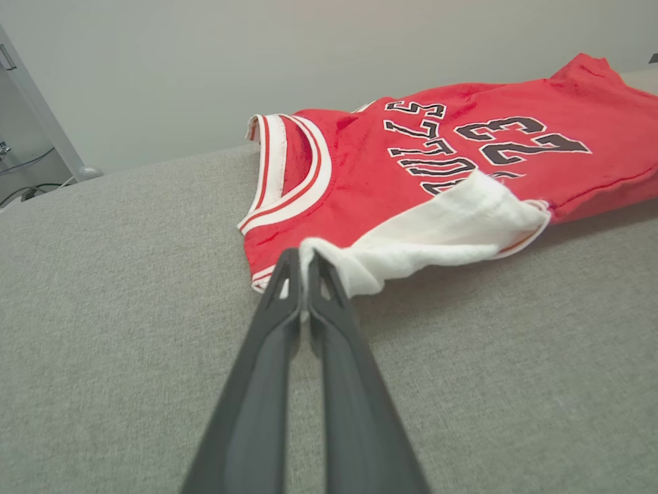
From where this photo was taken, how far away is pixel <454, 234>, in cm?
Somewhere near 17.3 centimetres.
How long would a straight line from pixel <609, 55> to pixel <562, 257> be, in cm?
About 69.7 centimetres, straight-line.
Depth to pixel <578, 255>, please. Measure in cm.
23.2 centimetres, roughly.
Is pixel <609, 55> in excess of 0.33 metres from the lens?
yes
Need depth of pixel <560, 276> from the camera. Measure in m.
Approximately 0.221 metres.
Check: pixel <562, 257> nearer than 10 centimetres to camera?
no
